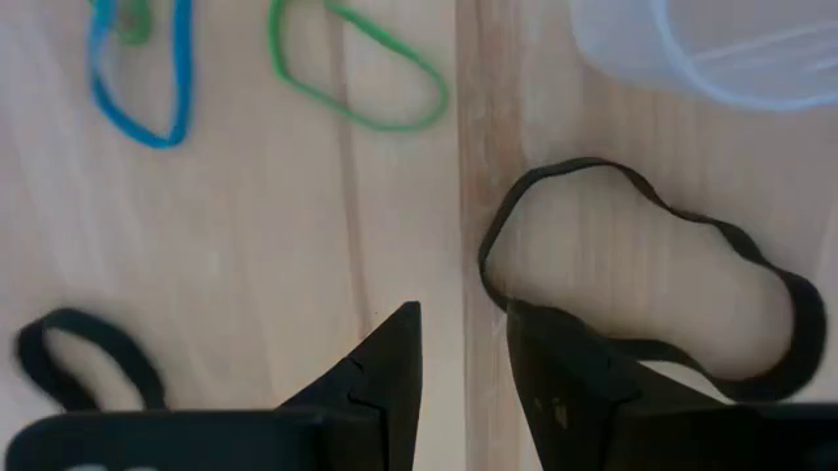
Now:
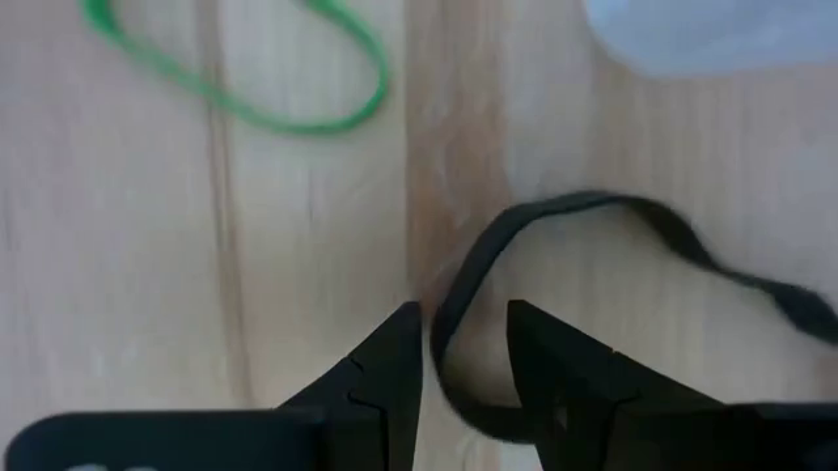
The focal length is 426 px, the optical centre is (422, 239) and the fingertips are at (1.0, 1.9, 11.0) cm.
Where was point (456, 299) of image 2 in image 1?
[491, 233]
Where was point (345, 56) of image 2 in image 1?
[419, 81]
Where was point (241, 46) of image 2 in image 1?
[357, 77]
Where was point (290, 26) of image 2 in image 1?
[385, 64]
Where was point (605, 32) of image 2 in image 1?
[591, 56]
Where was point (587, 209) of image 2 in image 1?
[577, 170]
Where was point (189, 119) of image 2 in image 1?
[326, 127]
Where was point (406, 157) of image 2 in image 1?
[458, 144]
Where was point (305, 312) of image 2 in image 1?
[397, 244]
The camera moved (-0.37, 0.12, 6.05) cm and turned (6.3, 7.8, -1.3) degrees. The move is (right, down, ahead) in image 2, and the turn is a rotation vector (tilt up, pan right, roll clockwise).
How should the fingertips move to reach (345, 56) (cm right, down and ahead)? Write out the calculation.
Match in image 1: (419, 81)
Lens distortion: small
Without the rotation = (419, 81) rotated by (-6.3, -7.8, 1.3) degrees = (365, 131)
Shift in y = 131 - 56 = 75 px
Pixels from centre = 131 - 239 = -108 px
Depth = (focal length * move down - pixels from centre * move ahead) / shift = (426 * 0.12 - (-108) * 6.05) / 75 = (51.12 - (-653.4)) / 75 = 704.52 / 75 = 9.4 cm
Right of the camera = (x - centre x) * depth / focal length = (345 - 422) * 9.4 / 426 = -1.7 cm
Down from the camera = (y - centre y) * depth / focal length = (56 - 239) * 9.4 / 426 = -4.0 cm
From the fingertips = (right, down, depth) - fingertips = (-1.7, -4.0, 9.4) - (1.0, 1.9, 11.0) = (-2.7, -5.9, -1.6) cm
Between the fingers? no
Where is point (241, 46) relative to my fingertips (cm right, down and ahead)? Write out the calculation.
Match in image 1: (357, 77)
Lens distortion: small
Without the rotation = (357, 77) rotated by (-6.3, -7.8, 1.3) degrees = (303, 123)
Shift in y = 123 - 46 = 77 px
Pixels from centre = 123 - 239 = -116 px
Depth = (focal length * move down - pixels from centre * move ahead) / shift = (426 * 0.12 - (-116) * 6.05) / 77 = (51.12 - (-701.8)) / 77 = 752.92 / 77 = 9.8 cm
Right of the camera = (x - centre x) * depth / focal length = (241 - 422) * 9.8 / 426 = -4.2 cm
Down from the camera = (y - centre y) * depth / focal length = (46 - 239) * 9.8 / 426 = -4.4 cm
From the fingertips = (right, down, depth) - fingertips = (-4.2, -4.4, 9.8) - (1.0, 1.9, 11.0) = (-5.2, -6.3, -1.2) cm
Between the fingers? no
